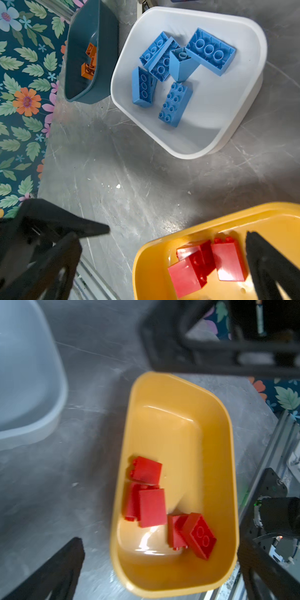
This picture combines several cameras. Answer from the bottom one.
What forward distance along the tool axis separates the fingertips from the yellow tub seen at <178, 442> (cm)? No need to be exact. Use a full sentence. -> Measured along the approach axis, the fingertips are short of the yellow tub seen at <178, 442> by 20 centimetres.
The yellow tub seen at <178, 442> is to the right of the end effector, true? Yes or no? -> yes
